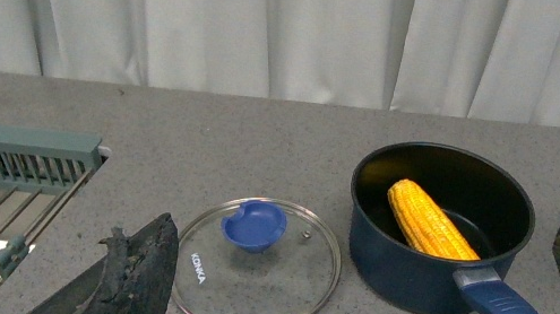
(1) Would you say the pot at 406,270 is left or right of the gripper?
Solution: right
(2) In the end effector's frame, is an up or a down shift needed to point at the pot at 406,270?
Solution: down
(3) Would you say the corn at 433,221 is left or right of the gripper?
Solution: right
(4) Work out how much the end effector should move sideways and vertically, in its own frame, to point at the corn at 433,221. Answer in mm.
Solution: 97 mm to the right / 206 mm down
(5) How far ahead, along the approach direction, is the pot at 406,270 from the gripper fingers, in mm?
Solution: about 198 mm
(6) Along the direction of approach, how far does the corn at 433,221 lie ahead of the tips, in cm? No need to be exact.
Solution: about 26 cm
